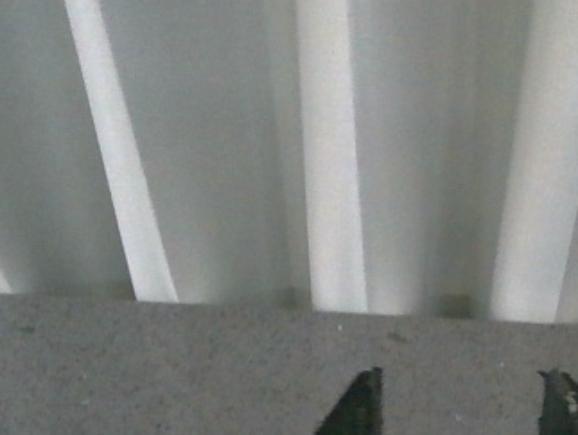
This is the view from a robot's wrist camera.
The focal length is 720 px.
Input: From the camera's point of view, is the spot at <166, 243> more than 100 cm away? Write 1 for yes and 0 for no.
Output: 0
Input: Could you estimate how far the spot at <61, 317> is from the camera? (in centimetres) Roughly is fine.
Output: 59 cm
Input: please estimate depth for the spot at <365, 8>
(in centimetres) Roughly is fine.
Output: 43 cm
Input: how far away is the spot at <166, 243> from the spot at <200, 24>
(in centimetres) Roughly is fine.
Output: 16 cm
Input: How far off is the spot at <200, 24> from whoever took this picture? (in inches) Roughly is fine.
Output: 19 in
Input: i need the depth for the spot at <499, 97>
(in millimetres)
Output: 489 mm
